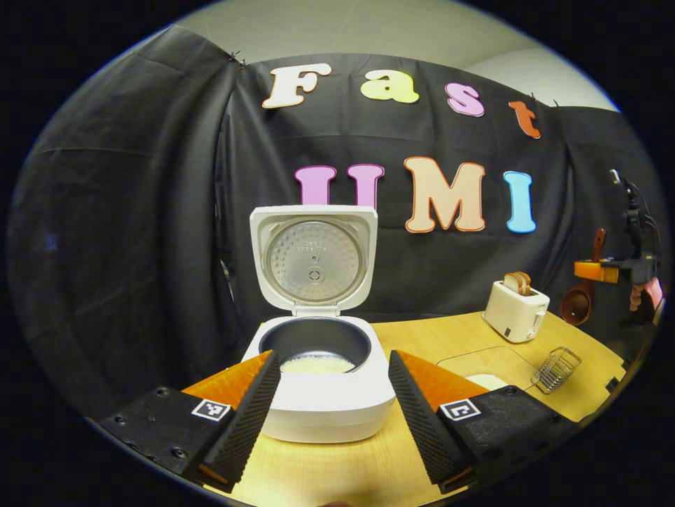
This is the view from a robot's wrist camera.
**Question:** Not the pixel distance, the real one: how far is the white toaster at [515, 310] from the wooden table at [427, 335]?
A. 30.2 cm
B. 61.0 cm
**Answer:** A

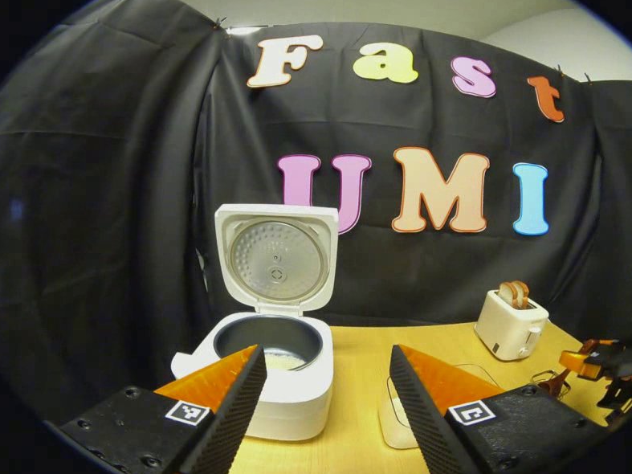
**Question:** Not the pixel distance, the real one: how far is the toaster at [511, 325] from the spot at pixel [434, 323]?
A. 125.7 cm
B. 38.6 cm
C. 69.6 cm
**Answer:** B

